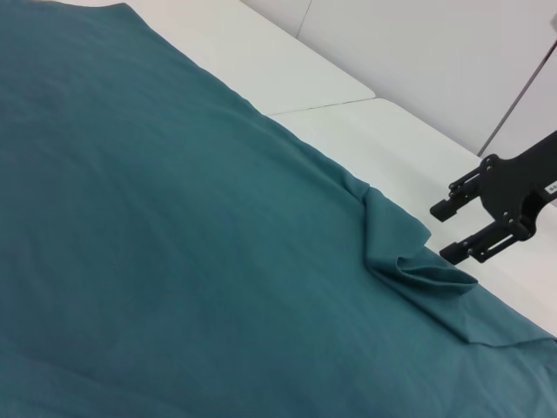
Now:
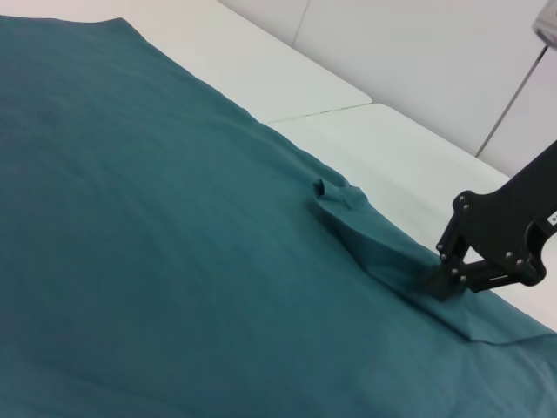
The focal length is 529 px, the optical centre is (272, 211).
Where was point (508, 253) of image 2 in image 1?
moved
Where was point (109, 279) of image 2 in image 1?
[107, 271]
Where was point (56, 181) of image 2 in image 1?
[55, 169]
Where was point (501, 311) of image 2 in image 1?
[500, 313]
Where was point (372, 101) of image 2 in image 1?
[376, 96]
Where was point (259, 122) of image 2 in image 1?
[262, 114]
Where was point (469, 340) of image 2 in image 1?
[467, 342]
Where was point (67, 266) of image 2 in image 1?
[65, 257]
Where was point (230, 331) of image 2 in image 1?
[228, 327]
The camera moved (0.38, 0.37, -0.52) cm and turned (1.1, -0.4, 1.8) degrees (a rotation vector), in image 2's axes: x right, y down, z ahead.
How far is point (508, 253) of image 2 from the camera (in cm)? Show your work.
Match in image 1: it moved, so can't triangulate
Estimated depth ≈ 37.4 cm
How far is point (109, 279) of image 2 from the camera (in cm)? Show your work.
Match in image 1: (107, 271)
Lens distortion: small
Corrected for the turn = (107, 271) rotated by (-1.1, 0.4, -1.8) degrees = (113, 286)
Shift in y = 286 − 279 = 7 px, too small to triangulate
Estimated depth ≈ 33.5 cm
